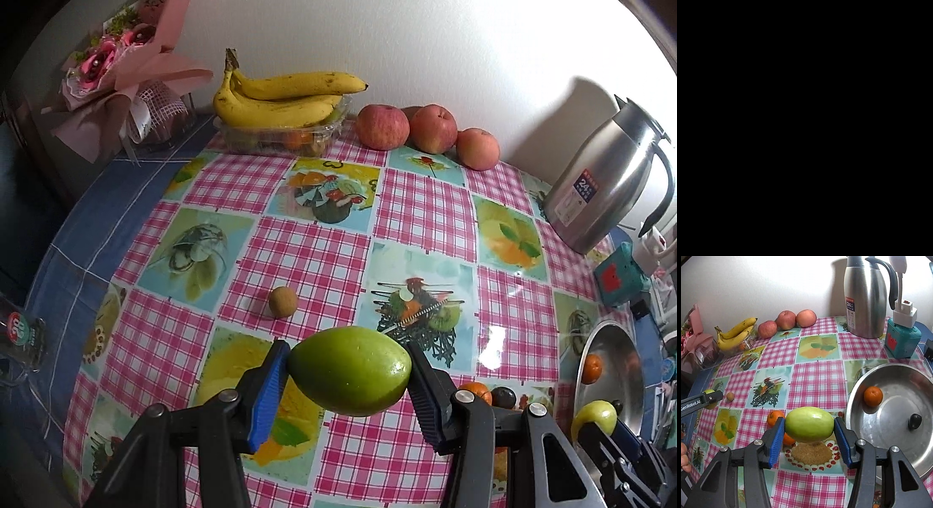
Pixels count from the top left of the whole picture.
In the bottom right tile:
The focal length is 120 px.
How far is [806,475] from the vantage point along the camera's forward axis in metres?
0.16

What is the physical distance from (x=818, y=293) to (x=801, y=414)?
0.44 metres

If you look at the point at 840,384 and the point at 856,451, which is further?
the point at 840,384

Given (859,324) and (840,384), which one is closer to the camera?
(840,384)

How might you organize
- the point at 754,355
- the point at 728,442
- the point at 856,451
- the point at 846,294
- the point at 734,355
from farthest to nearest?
the point at 734,355 > the point at 754,355 > the point at 846,294 > the point at 728,442 > the point at 856,451

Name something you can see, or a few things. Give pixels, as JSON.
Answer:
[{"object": "steel pan", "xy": [929, 457]}]

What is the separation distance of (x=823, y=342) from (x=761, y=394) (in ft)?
0.72

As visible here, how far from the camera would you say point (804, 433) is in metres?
0.10

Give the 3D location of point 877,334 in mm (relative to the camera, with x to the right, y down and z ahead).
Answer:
(208, -145, 290)

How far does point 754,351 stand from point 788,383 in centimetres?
23.6

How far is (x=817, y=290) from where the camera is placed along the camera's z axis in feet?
1.12

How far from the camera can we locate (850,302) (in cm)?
25.0

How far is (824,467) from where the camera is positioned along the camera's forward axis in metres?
0.16

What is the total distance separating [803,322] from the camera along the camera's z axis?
1.268ft

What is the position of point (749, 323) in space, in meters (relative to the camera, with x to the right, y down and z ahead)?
(-0.229, -0.238, 0.398)

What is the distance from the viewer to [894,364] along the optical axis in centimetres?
19.7

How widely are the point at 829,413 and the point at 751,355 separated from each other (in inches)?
13.59

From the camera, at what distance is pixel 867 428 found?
17.8cm
